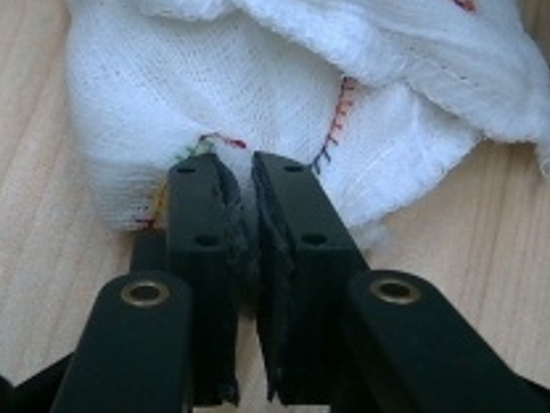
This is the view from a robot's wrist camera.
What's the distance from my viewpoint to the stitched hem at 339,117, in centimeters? 10.6
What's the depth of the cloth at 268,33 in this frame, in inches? 3.9
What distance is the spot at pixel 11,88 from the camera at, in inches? 5.2
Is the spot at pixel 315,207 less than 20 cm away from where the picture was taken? Yep.
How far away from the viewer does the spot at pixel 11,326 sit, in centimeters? 11.0
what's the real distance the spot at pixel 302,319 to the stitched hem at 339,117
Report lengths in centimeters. 4.2
